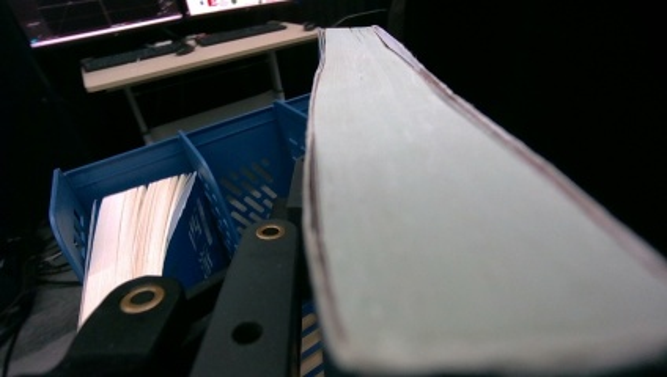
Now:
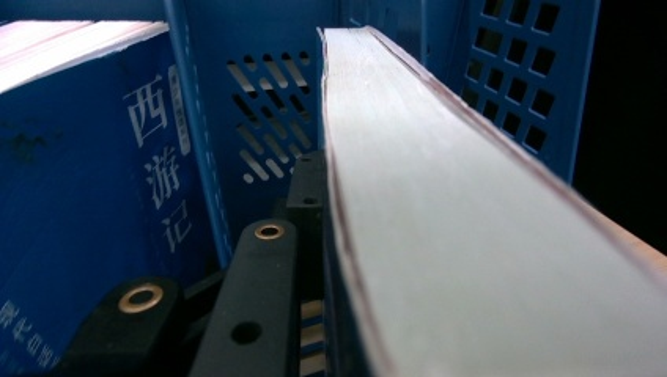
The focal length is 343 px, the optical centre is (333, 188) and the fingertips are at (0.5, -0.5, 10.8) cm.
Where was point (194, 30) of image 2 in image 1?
[207, 160]
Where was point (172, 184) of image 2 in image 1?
[209, 265]
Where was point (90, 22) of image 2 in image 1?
[142, 186]
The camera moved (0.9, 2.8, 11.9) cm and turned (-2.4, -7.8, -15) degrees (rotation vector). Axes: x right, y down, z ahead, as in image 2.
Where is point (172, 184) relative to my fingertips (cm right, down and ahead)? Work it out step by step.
Same point in image 1: (209, 265)
Lens distortion: small
Corrected for the turn = (209, 265) rotated by (2.4, 7.8, 15) degrees = (247, 220)
Shift in x = 247 - 172 = 75 px
Pixels from centre = 247 - 333 = -86 px
Depth = (focal length * move right - pixels from centre * move ahead) / shift = (343 * 0.9 - (-86) * 11.9) / 75 = (308.7 - (-1023.4)) / 75 = 1332.1 / 75 = 17.8 cm
Right of the camera = (x - centre x) * depth / focal length = (172 - 333) * 17.8 / 343 = -8.4 cm
Down from the camera = (y - centre y) * depth / focal length = (184 - 188) * 17.8 / 343 = -0.2 cm
From the fingertips = (right, down, depth) - fingertips = (-8.4, -0.2, 17.8) - (0.5, -0.5, 10.8) = (-8.9, 0.3, 7.0) cm
Would the fingertips close on that exact spot? no
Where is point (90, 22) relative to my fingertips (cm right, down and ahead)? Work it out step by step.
Same point in image 1: (142, 186)
Lens distortion: small
Corrected for the turn = (142, 186) rotated by (2.4, 7.8, 15) degrees = (206, 132)
Shift in x = 206 - 90 = 116 px
Pixels from centre = 206 - 333 = -127 px
Depth = (focal length * move right - pixels from centre * move ahead) / shift = (343 * 0.9 - (-127) * 11.9) / 116 = (308.7 - (-1511.3)) / 116 = 1820 / 116 = 15.7 cm
Right of the camera: about -11.3 cm
Down from the camera: about -7.7 cm
From the fingertips = (right, down, depth) - fingertips = (-11.3, -7.7, 15.7) - (0.5, -0.5, 10.8) = (-11.8, -7.2, 4.9) cm
Would the fingertips close on that exact spot? no
